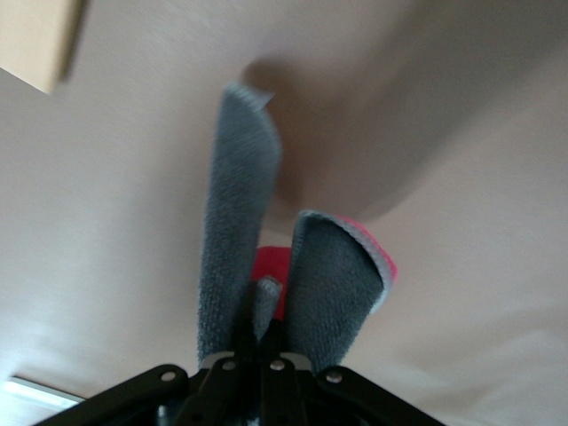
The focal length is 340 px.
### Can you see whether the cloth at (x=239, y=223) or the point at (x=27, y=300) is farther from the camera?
point at (x=27, y=300)

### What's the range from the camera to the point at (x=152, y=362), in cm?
54.5

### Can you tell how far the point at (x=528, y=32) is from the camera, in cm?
19.8

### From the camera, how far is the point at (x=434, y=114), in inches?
9.3

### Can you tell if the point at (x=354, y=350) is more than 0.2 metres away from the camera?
Yep

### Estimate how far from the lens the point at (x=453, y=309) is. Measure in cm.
38.1

